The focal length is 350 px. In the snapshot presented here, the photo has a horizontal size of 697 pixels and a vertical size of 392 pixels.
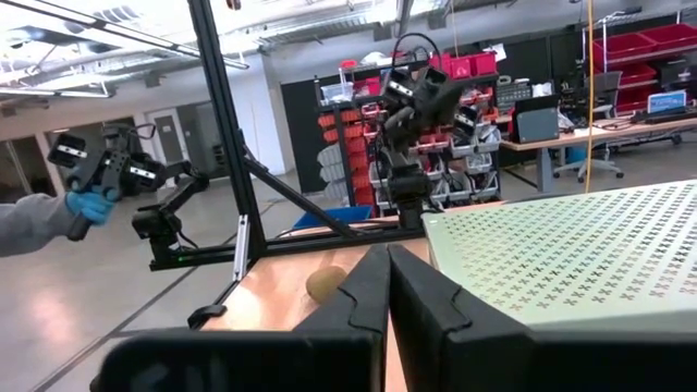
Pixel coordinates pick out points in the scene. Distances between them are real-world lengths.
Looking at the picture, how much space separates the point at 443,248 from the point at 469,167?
2081 mm

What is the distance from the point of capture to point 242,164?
0.765 metres

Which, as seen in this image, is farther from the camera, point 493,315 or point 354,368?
point 493,315

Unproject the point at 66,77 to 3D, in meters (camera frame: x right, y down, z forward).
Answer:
(-3.922, -1.658, 4.809)

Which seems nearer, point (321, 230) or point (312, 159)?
point (321, 230)

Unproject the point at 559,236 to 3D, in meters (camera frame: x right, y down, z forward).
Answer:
(0.189, 0.036, 0.315)

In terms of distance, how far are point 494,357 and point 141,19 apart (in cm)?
514.6

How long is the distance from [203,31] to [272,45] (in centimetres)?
483.0

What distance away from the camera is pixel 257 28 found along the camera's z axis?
4.878m

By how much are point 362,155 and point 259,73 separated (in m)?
3.128

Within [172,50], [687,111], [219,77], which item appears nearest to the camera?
[219,77]

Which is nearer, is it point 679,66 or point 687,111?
point 687,111

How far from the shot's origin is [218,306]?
60.9 cm

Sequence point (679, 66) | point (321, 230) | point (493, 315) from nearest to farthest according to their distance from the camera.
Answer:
point (493, 315) → point (321, 230) → point (679, 66)

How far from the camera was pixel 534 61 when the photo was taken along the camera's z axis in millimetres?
4215

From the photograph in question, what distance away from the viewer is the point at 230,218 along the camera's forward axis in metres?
3.860

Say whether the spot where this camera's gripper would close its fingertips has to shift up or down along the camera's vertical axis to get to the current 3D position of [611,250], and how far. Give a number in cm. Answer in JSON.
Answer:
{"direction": "down", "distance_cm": 2.3}

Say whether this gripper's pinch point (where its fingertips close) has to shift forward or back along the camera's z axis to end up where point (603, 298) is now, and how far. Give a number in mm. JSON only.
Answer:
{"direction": "forward", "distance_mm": 105}

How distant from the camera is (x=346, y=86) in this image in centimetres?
279.2

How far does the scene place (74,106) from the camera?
494.8cm

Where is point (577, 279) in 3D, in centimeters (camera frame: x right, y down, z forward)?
(15.8, 5.7, 24.1)

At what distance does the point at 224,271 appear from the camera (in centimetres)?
302.9

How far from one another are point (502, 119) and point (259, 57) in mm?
3856

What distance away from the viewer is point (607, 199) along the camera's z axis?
38.4 centimetres

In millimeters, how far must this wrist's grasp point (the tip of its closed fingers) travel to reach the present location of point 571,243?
259

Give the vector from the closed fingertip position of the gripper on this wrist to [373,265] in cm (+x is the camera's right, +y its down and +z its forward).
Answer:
(-0.5, -0.2, -2.2)

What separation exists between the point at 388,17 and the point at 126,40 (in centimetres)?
346.2
